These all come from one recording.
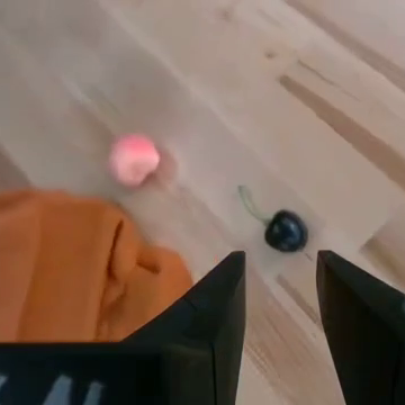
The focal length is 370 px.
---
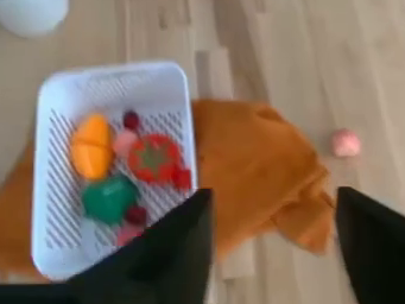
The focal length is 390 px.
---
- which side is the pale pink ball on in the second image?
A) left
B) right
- B
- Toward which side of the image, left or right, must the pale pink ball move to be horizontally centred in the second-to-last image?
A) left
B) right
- B
